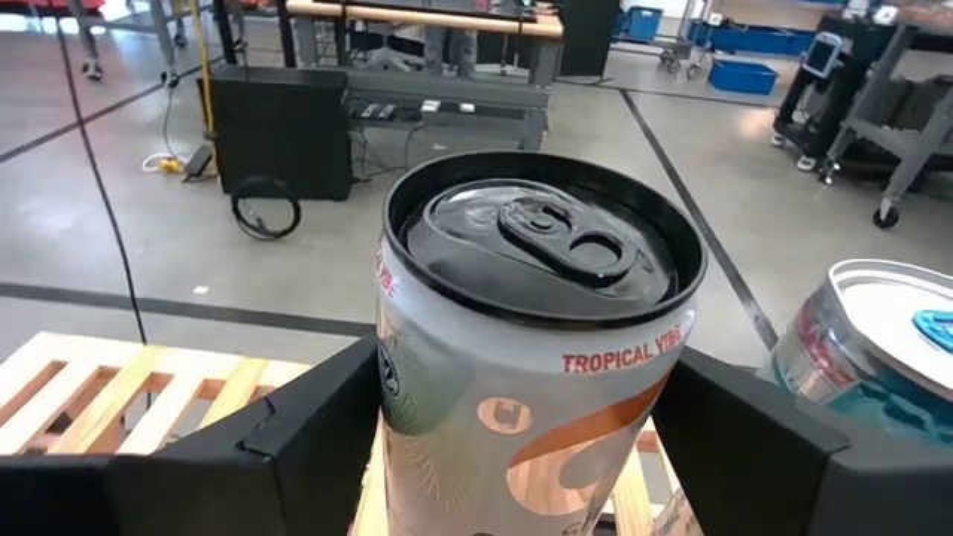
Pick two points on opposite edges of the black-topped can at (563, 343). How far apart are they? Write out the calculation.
Physical span ≈ 5.3 cm
Edge pixels: (377, 343), (684, 343)
Apparent span = 684 - 377 = 307 px
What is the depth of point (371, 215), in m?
2.354
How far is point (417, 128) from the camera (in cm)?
279.8
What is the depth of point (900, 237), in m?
2.516
